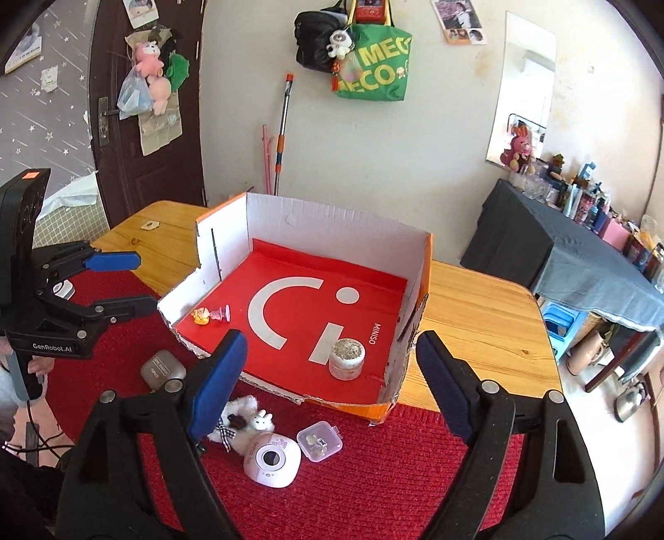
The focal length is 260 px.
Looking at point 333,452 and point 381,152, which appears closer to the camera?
point 333,452

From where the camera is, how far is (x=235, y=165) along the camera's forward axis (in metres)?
1.471

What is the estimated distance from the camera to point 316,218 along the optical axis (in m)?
0.356

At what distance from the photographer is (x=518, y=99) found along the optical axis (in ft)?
2.495

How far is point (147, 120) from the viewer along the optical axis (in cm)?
94.9

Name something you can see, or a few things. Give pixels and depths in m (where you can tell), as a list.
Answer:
- white plush [249,417]: 0.198 m
- small yellow-and-pink figurine [210,315]: 0.287 m
- clear small box [318,440]
- red-lined cardboard box [332,224]: 0.353 m
- white round jar [347,358]: 0.232 m
- grey eye-shadow case [160,368]: 0.215 m

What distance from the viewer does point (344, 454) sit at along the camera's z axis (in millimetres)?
186

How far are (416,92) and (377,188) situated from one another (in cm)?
54.7

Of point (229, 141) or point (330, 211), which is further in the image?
point (229, 141)

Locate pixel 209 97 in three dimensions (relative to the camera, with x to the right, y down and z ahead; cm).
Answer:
(-76.8, -106.3, 124.0)

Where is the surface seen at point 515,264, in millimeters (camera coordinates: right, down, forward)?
(662, -1, 745)

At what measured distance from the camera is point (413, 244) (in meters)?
0.319

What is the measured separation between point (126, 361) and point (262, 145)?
1387mm

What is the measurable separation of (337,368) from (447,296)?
23.5 centimetres

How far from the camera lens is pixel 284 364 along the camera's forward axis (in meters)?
0.259

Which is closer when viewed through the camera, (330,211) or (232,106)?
(330,211)

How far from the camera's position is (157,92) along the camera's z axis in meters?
0.863

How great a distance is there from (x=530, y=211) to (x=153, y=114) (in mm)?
1800
